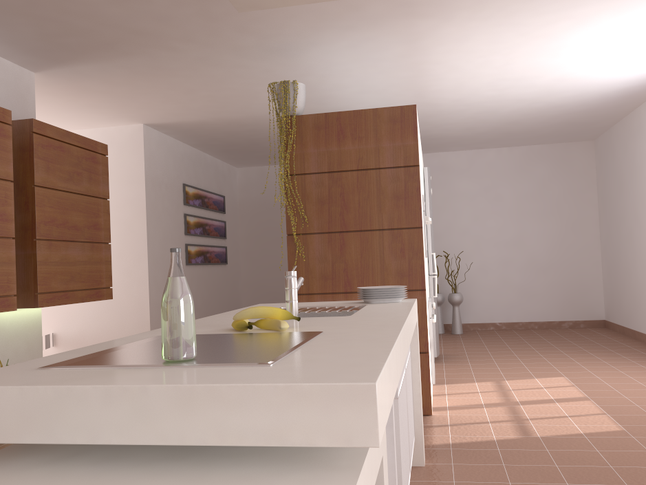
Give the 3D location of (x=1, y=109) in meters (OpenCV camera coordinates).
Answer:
(-1.89, -0.78, 3.57)

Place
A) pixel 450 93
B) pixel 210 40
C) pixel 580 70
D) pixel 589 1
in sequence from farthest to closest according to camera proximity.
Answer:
pixel 450 93
pixel 580 70
pixel 210 40
pixel 589 1

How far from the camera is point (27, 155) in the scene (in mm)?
3857

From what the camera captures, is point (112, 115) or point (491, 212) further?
point (491, 212)

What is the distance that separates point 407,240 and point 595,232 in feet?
17.2

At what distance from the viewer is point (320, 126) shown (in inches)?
160

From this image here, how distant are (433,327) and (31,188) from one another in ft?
12.2

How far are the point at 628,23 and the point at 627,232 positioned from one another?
11.6ft

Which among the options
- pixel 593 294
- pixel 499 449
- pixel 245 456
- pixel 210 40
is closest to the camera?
pixel 245 456

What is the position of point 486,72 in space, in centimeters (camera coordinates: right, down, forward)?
(133, -139, 499)

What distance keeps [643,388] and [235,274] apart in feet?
18.6

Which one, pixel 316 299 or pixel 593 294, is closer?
pixel 316 299

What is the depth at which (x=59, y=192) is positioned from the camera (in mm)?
4089

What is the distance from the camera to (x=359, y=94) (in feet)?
17.9

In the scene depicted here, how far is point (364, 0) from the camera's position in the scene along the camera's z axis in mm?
3516

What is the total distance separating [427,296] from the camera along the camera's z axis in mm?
4515

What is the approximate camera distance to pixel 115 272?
6.16m

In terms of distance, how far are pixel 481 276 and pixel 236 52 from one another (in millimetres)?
5322

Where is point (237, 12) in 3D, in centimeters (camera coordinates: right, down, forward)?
(-50, -136, 359)

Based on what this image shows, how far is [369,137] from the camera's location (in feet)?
13.1

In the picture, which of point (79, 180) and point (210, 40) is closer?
point (210, 40)

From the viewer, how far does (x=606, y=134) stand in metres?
7.63

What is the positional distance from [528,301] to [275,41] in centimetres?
566
